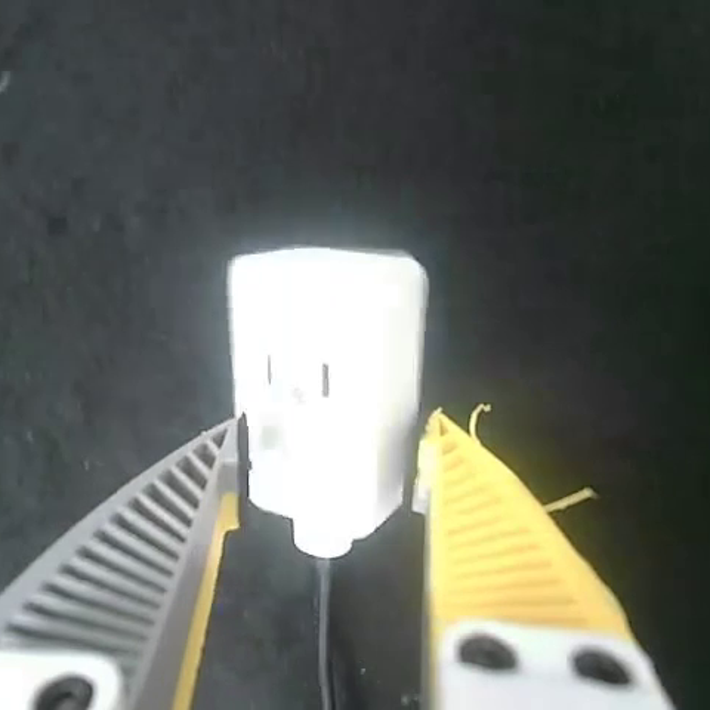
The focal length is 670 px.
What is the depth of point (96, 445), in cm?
14.5
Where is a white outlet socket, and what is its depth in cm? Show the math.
Position in the image: (326, 348)
Endpoints: (234, 403), (417, 403)
Span in the image = 417 - 234 = 183 px
Real span ~ 3.5 cm
Distance from the camera = focal length * real span / span in the image = 670 * 3.5 / 183 = 12.8 cm
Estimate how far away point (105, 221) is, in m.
0.14
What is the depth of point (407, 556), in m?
0.15
